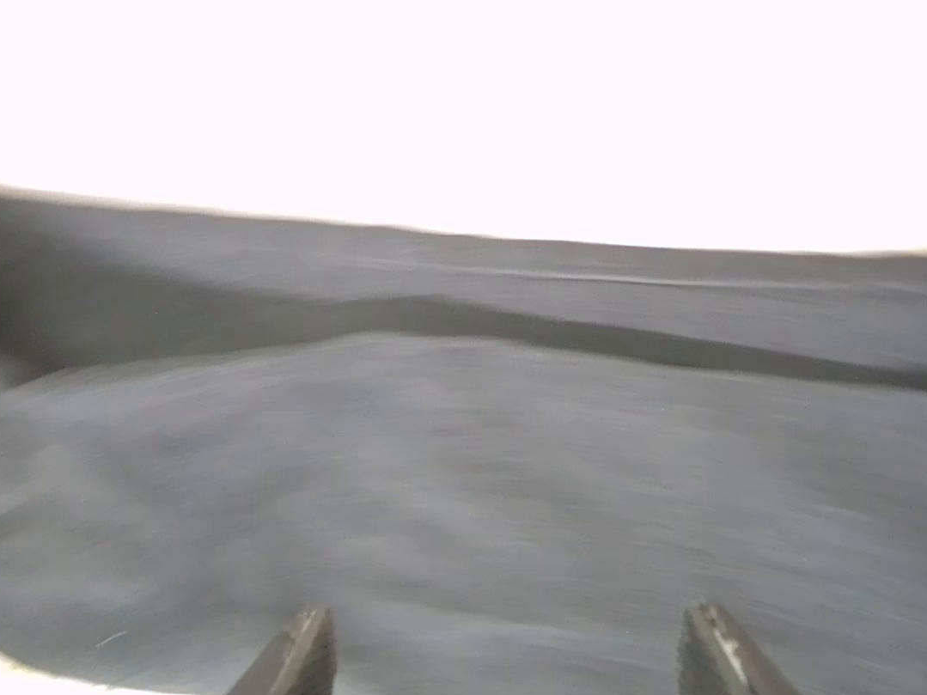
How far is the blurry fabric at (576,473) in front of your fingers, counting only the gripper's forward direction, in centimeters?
Roughly 9 cm ahead of the tips.
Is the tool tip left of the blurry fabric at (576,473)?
Yes.
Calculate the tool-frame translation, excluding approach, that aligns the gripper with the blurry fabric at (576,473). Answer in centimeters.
Move the gripper 2 cm to the right and 5 cm down.
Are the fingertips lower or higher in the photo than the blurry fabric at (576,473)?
The fingertips are lower in the photo.
